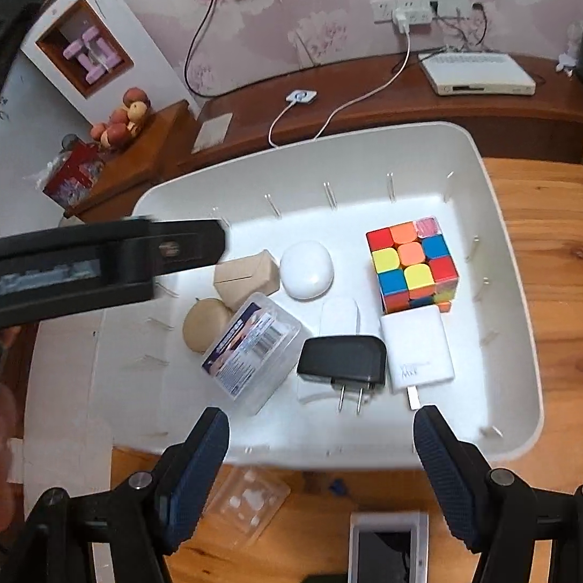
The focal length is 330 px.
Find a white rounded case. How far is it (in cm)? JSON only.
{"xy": [307, 270], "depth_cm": 27.1}
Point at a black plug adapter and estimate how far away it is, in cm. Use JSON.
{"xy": [342, 362], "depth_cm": 21.3}
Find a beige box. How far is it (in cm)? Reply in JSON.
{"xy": [246, 279], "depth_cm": 28.0}
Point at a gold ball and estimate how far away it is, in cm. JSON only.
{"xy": [205, 333], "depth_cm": 28.3}
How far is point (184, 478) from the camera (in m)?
0.07
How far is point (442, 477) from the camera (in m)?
0.08
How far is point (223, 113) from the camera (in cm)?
95.7
